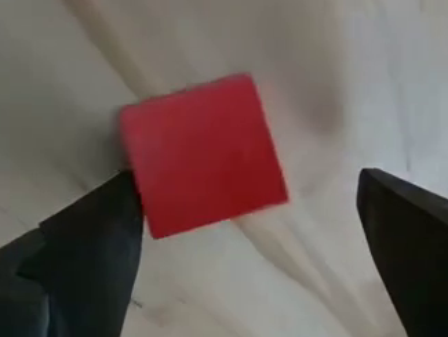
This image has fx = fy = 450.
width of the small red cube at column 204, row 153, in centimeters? About 3.1 cm
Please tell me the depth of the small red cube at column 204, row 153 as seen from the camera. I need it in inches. About 3.9 in
